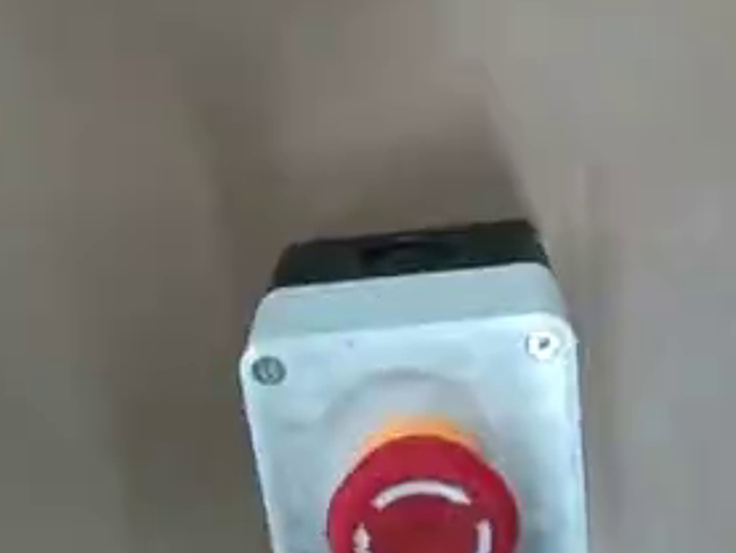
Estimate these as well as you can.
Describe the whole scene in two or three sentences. A pale grey box with a black back part and a red push button, which looks like an emergency stop, sits against a plain brownish-grey background. The button has white curved arrows on it and a yellow-orange part behind it. The image is somewhat blurry, and the bottom of the box is cut off by the edge of the photo.
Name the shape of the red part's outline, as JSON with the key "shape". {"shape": "round"}
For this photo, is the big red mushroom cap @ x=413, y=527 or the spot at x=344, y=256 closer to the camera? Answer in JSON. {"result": "big red mushroom cap @ x=413, y=527"}
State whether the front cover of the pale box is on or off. On and shut
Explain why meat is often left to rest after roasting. Resting helps the meat keep more of its juices when it is cut.
